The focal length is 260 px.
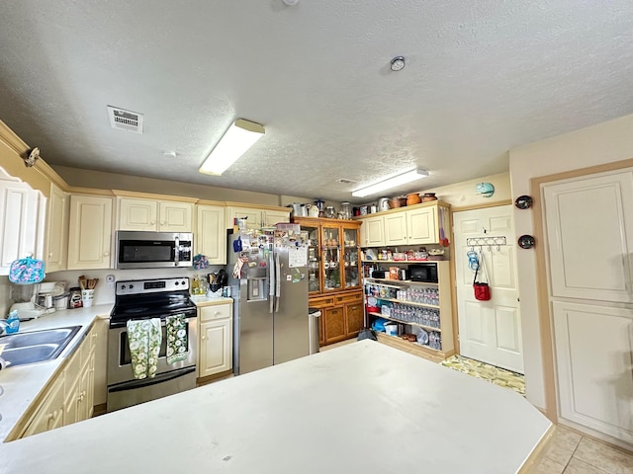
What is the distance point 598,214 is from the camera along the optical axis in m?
2.05

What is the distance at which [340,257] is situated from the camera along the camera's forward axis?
15.1ft

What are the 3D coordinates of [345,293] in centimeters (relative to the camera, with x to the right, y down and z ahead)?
(50, 97, 452)

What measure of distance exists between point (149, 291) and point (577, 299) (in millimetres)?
4271

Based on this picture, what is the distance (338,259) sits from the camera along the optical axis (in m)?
4.61

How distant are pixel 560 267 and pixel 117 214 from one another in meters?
4.36

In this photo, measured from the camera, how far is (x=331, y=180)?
354cm

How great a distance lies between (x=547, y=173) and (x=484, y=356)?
8.02 ft

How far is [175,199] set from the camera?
10.7ft

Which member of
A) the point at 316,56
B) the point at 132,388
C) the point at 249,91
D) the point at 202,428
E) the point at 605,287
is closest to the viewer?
the point at 202,428

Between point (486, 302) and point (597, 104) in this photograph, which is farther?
point (486, 302)

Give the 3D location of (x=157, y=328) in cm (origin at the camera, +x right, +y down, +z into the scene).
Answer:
(-155, 89, 257)

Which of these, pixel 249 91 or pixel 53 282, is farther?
pixel 53 282

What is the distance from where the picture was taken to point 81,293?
9.43ft

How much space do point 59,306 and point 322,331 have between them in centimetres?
320

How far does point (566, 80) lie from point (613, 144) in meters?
0.93

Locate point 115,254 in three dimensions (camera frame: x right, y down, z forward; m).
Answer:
(-2.23, 0.19, 2.92)

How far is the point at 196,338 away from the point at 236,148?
2061mm

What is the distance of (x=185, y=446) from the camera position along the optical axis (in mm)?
677

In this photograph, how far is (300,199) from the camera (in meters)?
4.59

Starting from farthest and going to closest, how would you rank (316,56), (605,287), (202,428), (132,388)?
(132,388), (605,287), (316,56), (202,428)

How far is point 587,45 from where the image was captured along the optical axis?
1.32 m

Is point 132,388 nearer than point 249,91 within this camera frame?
No
